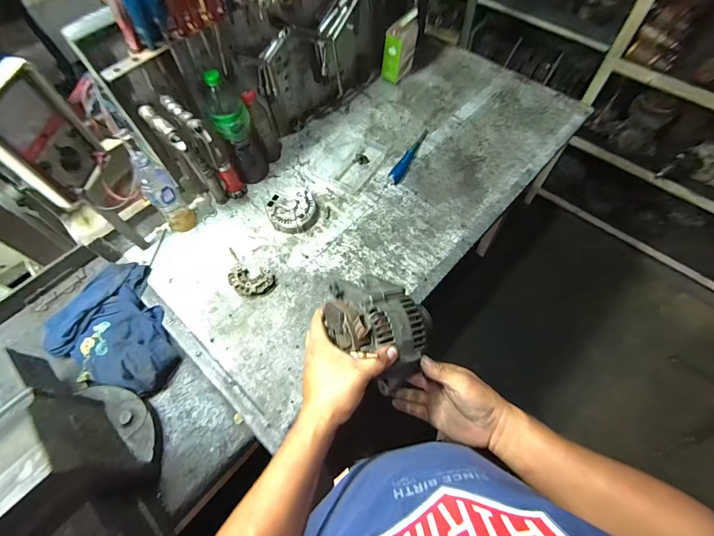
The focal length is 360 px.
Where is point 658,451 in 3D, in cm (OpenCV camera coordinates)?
(131.8, 80.0, 155.1)

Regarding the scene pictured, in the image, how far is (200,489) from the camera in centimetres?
62.4

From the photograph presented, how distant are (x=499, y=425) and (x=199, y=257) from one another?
26.90 inches

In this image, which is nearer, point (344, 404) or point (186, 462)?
point (344, 404)

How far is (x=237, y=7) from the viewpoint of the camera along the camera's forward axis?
25.48 inches

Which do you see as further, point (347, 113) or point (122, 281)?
point (347, 113)

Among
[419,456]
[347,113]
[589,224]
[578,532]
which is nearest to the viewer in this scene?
[578,532]

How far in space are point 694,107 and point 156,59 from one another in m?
1.718

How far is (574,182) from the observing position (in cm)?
171.1

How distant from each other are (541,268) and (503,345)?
531 millimetres

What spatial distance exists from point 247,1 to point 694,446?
2174mm

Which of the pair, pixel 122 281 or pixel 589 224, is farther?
pixel 589 224

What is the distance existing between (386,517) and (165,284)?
0.672m

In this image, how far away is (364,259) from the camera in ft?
2.582

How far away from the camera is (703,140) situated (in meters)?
1.370

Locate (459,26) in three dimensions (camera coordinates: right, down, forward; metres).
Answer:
(0.510, -1.203, 1.770)

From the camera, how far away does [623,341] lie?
5.224 ft

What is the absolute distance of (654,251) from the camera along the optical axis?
5.489 ft

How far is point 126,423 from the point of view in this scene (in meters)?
0.644

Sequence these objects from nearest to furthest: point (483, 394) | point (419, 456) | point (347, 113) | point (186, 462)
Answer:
point (419, 456), point (483, 394), point (186, 462), point (347, 113)

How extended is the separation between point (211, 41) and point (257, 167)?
275mm

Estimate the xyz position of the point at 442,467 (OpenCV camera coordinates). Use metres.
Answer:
(0.090, 0.209, 0.373)

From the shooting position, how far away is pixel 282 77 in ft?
2.813
